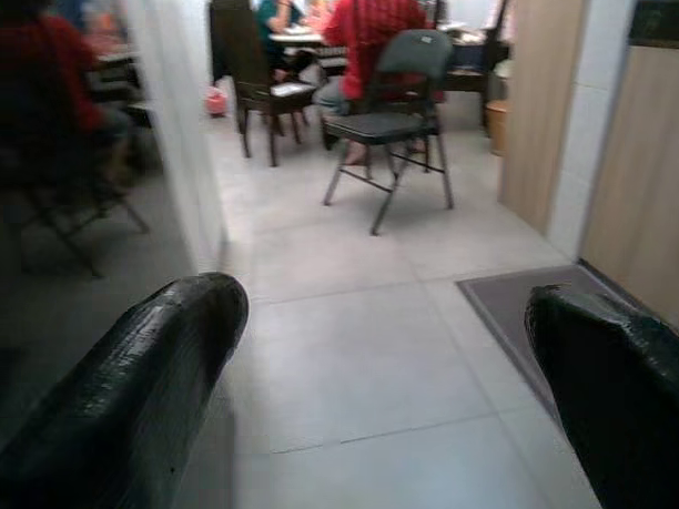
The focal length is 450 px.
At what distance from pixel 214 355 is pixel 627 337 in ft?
0.243

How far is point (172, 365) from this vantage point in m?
0.069

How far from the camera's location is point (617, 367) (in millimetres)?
71

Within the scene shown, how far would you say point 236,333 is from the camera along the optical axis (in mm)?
104

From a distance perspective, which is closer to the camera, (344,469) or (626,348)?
(626,348)

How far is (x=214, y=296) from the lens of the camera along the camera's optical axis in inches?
3.54

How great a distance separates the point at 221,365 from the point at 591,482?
75mm

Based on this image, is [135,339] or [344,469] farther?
[344,469]

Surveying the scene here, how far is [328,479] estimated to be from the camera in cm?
89.9

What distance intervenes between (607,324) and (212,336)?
0.235ft

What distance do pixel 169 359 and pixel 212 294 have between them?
0.073 ft

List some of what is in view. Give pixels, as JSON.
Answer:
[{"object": "folding chair", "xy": [389, 120]}]

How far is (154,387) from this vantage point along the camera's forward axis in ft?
0.209

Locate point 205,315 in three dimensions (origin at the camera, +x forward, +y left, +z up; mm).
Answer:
(84, 25, -12)

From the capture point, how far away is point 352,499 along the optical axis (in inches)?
33.97

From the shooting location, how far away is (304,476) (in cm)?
90.7

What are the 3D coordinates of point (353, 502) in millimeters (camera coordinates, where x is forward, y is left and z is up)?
(857, -27, -484)
